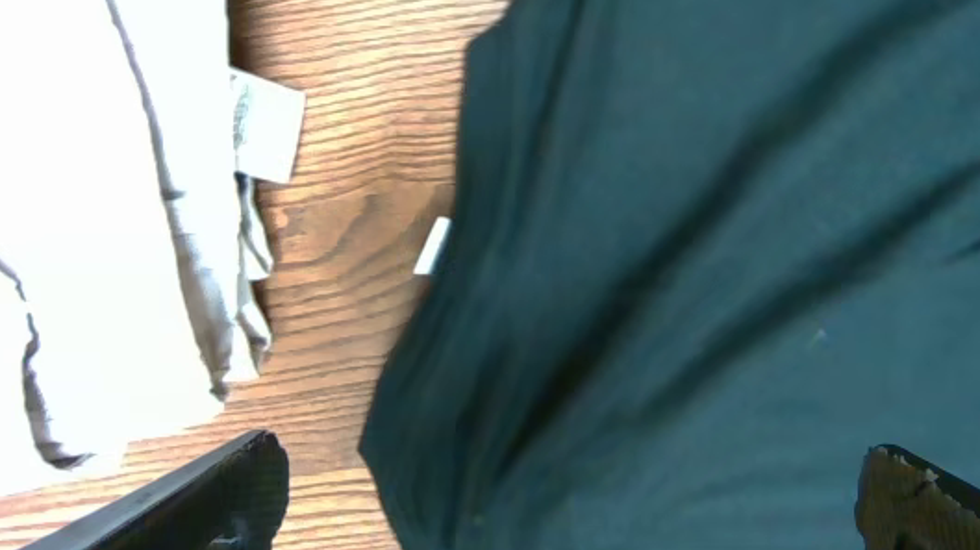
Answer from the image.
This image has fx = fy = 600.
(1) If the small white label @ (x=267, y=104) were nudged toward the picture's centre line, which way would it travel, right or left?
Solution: right
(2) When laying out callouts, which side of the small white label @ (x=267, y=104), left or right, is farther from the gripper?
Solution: left
